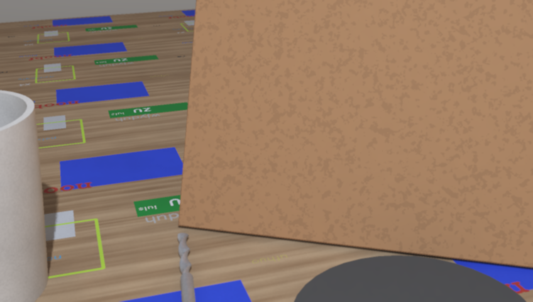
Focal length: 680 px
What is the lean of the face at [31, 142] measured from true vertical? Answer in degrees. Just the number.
3
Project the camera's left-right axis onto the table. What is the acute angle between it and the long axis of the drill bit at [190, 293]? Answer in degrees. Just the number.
81
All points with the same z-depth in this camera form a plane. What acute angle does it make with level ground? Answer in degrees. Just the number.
68
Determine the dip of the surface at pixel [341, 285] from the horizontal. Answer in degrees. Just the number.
0
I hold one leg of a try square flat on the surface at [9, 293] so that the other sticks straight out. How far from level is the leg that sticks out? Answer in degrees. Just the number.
5
